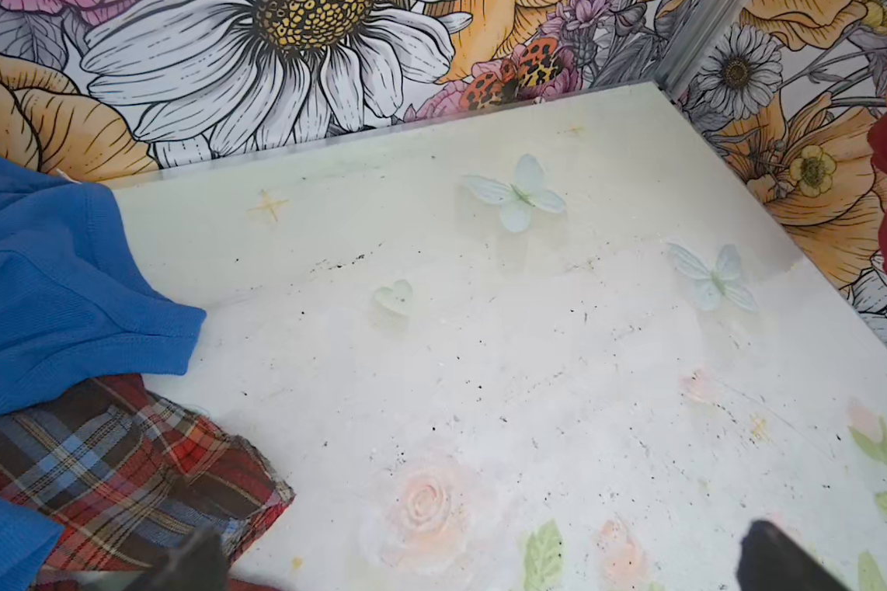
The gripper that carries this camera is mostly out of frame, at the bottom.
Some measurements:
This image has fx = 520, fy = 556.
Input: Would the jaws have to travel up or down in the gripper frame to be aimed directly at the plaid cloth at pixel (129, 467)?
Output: It's down in the gripper's frame.
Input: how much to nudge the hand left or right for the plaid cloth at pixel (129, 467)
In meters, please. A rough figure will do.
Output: Close to 0.21 meters to the left.
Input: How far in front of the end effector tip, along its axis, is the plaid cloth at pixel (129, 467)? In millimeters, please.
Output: 164 millimeters ahead.
